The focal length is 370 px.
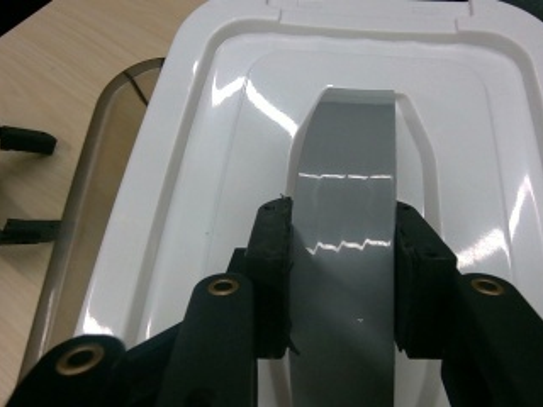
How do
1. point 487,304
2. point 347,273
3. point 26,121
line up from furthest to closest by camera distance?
point 26,121, point 347,273, point 487,304

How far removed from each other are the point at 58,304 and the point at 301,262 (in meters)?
0.137

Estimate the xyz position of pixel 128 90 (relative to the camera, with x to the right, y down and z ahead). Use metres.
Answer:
(-0.085, -0.067, 0.227)

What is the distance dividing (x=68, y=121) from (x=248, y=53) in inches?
9.89

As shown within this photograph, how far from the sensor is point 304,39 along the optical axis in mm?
214

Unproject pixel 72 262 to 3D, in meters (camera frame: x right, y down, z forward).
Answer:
(-0.094, 0.028, 0.183)

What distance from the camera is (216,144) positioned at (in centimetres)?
18.9

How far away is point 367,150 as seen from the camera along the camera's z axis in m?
0.100

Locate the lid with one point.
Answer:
(537, 170)

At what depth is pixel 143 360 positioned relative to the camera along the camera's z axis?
0.065 meters

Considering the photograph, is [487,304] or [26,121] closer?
[487,304]

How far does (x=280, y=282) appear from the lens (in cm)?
7.6

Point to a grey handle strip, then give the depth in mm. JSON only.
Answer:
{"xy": [348, 160], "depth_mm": 97}

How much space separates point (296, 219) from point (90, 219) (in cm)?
14.5

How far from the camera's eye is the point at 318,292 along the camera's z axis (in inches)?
3.31

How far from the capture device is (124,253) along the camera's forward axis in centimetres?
14.8

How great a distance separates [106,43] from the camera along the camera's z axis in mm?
425

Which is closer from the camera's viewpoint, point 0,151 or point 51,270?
point 51,270

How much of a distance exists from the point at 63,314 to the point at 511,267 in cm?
20.0
